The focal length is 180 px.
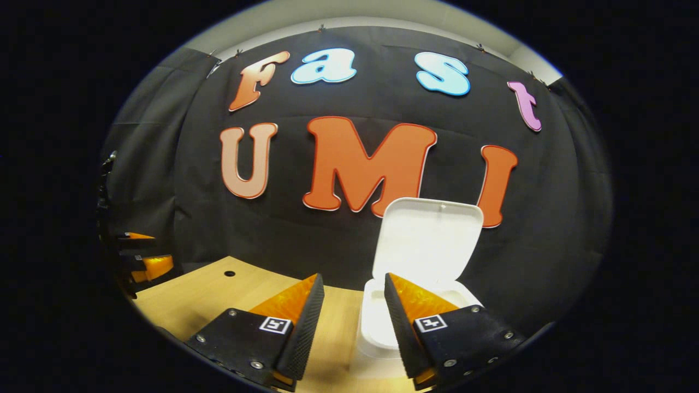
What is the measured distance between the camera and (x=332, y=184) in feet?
1.558

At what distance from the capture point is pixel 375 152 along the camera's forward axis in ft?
1.442

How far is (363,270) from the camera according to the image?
1.750 feet

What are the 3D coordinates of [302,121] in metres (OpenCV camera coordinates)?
(-0.142, -0.267, 0.455)

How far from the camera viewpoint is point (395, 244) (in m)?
0.302

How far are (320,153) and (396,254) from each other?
1.145ft

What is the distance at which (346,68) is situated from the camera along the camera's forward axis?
39.4cm

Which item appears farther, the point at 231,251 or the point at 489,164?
the point at 231,251

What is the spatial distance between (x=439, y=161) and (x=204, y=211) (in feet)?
2.740

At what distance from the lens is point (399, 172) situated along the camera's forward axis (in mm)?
445

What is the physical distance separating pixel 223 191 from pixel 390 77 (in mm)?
726

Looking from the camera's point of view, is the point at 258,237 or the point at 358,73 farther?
the point at 258,237

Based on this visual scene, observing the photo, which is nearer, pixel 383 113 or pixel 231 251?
pixel 383 113

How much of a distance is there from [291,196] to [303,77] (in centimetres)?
45.1

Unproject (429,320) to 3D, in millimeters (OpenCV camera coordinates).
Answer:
(42, 72, 65)

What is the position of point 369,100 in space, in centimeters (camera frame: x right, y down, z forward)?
(5.5, -31.9, 41.4)

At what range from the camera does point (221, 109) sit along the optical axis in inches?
18.51

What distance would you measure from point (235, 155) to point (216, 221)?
0.982ft

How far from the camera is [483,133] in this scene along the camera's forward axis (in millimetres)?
388

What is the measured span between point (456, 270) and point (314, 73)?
729mm

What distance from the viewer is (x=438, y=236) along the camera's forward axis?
0.290 meters
